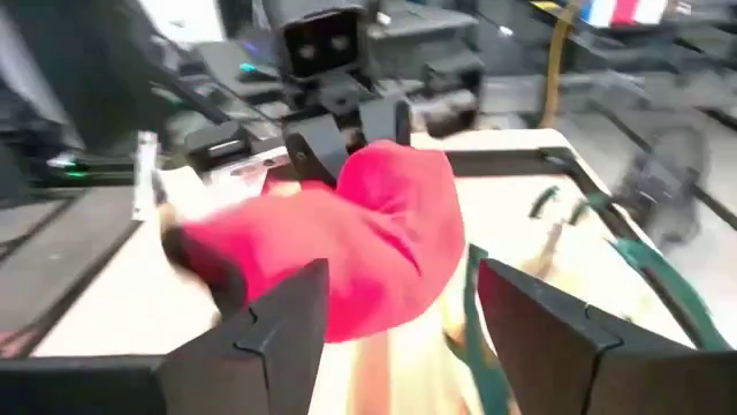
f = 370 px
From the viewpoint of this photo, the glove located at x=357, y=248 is 13.4 centimeters away.
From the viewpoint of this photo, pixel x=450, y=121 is 25.9 centimeters away.
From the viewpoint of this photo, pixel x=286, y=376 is 6.7 centimeters away.
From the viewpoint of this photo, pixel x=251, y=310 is 7.2 centimeters away.
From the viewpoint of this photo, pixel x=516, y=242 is 53.4 centimeters away.
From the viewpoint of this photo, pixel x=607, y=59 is 323.3 centimeters away.
